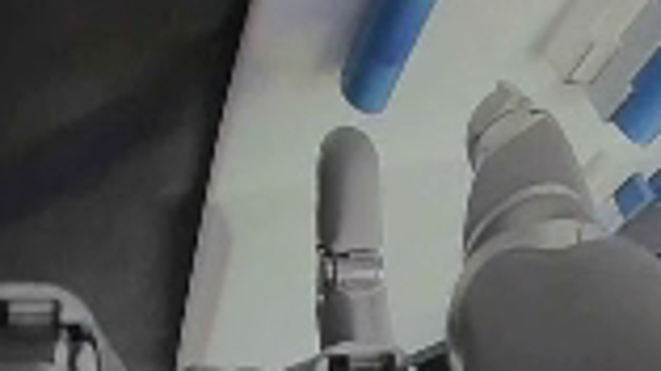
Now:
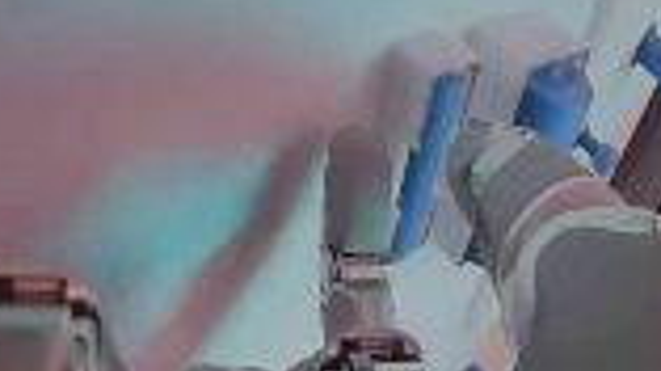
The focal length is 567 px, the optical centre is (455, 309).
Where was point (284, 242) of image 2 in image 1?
[515, 4]
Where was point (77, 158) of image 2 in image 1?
out of view
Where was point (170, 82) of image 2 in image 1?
out of view
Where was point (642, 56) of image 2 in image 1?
out of view
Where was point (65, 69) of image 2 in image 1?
out of view
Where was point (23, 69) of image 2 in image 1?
out of view
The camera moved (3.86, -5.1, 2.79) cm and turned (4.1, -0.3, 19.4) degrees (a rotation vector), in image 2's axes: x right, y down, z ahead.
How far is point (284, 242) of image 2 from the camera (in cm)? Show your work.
In image 1: (515, 4)
Lens distortion: too large to triangulate
Depth ≈ 13.9 cm
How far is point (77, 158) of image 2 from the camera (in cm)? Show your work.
In image 1: out of view, so can't triangulate
Depth ≈ 7.9 cm
